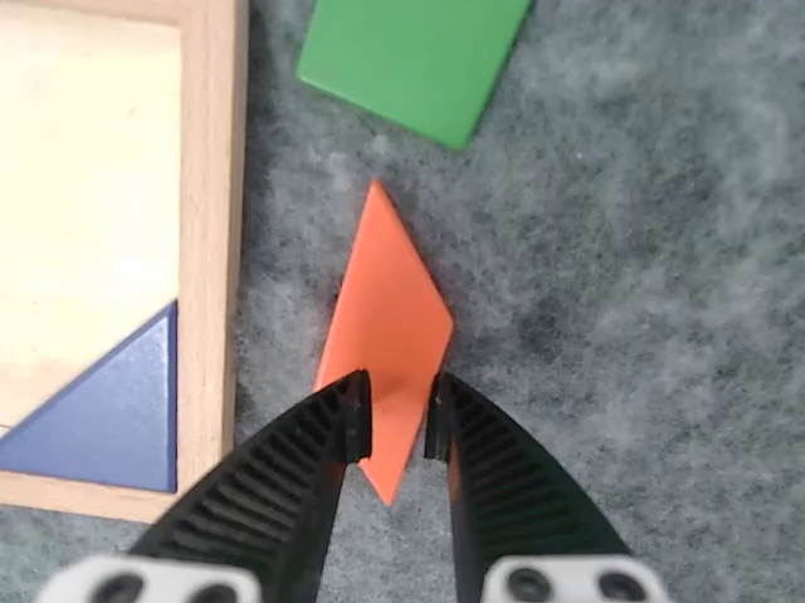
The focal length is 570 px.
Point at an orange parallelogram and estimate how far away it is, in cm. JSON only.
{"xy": [391, 313], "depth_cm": 12.6}
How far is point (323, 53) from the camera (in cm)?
11.0
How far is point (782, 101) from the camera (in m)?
0.116
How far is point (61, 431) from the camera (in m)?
0.137
